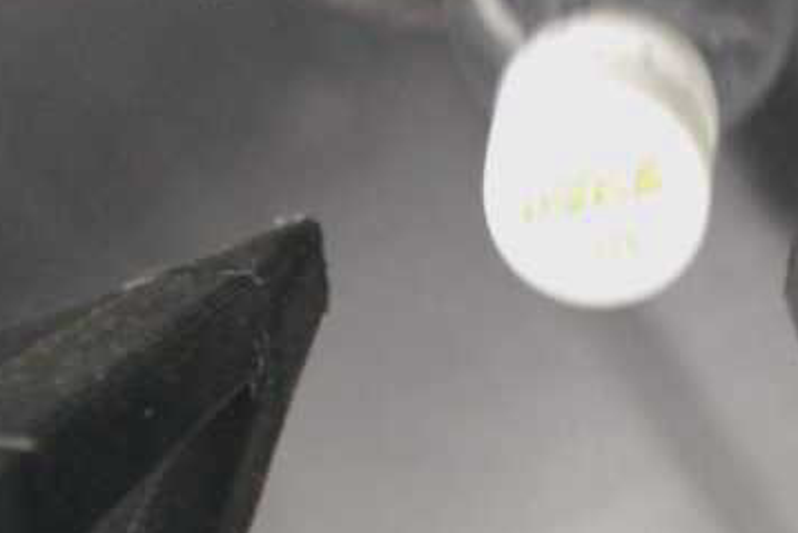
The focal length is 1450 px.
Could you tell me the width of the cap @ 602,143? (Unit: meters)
About 0.031 m

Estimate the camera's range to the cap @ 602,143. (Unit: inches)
About 7.7 in

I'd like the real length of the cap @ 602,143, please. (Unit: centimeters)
About 4.3 cm

